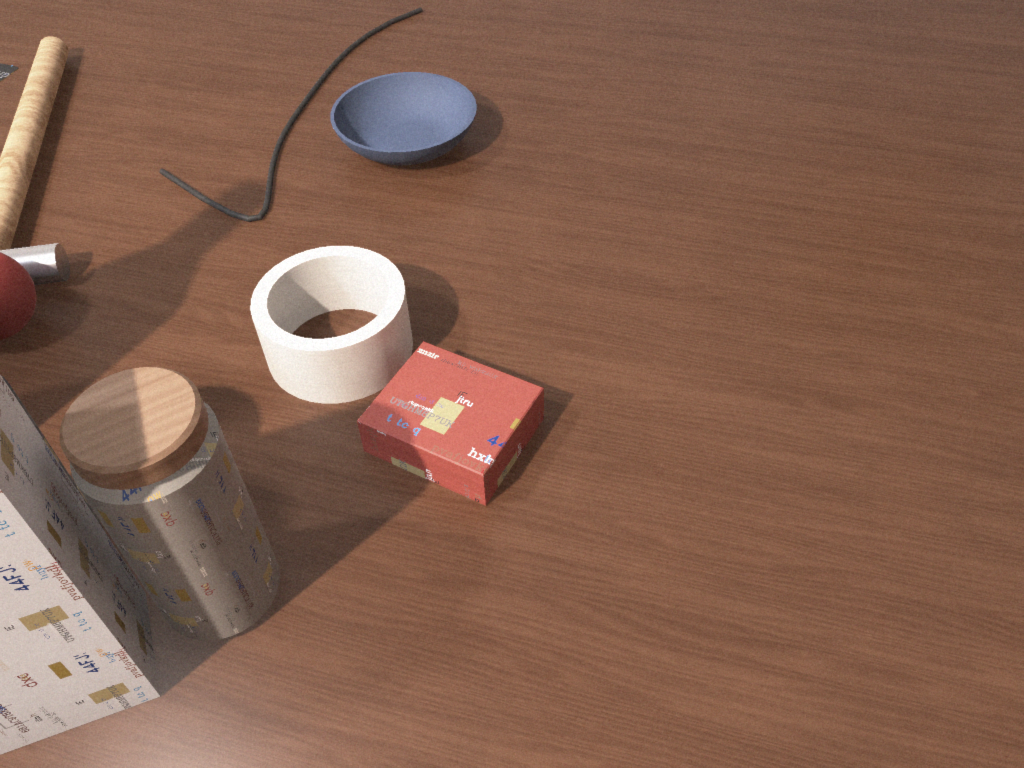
### Find the depth of the box @ <452, 421>. Answer in a sentence.
It's roughly 52 centimeters from the lens.

### Find the depth of the bowl @ <404, 117>. Answer in a sentence.
It's roughly 78 centimeters from the lens.

### Find the depth of point <76, 630>. Answer in a sentence.
It's roughly 39 centimeters from the lens.

